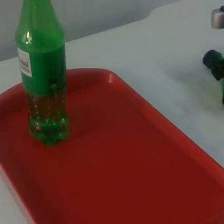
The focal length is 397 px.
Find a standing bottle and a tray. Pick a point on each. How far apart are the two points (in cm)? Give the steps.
Standing bottle: at (44, 78), depth ≈ 49.7 cm
Tray: at (134, 195), depth ≈ 52.2 cm
Gap across the image ≈ 18.9 cm
Depth gap = 52.2 − 49.7 = 2.5 cm
Straight-line distance = √(gap across the image² + depth gap²) = √(18.9² + 2.5²) = 19.1 cm
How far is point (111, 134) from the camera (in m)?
0.607
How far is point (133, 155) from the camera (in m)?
0.575
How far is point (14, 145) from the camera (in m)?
0.594
